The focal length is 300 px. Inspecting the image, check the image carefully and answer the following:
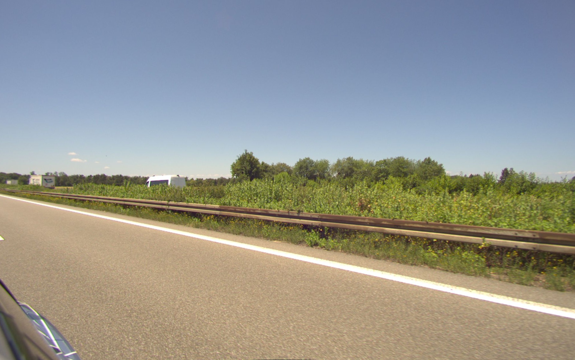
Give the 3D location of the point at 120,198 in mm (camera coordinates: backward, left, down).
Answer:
(-15333, 8330, 962)

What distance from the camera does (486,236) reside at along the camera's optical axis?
4988 millimetres

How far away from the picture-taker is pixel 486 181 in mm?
28653

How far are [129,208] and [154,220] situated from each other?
16.5 ft

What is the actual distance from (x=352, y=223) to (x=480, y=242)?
239 cm

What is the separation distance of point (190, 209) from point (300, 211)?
5.02 m

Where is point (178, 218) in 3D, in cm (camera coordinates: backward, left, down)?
(-1121, 392, 144)

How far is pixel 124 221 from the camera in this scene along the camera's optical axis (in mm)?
11732

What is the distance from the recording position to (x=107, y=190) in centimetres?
2040

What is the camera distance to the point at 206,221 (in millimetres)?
11980

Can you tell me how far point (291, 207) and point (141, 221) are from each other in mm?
6563

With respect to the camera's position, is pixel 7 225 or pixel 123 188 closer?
pixel 7 225

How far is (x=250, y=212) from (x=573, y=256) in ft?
22.6

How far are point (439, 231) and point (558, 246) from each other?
1612 millimetres

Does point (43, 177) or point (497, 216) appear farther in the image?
point (43, 177)

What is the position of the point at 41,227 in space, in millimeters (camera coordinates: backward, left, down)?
(-10253, 8277, 1619)

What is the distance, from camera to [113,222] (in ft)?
38.4

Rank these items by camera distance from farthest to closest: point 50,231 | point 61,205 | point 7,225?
point 61,205, point 7,225, point 50,231

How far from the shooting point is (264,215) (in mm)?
8483

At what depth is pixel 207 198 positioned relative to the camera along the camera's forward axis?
1232 centimetres

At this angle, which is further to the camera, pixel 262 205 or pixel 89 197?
pixel 89 197

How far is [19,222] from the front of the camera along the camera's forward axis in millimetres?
11778

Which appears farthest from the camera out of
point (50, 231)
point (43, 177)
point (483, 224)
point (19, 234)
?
point (43, 177)
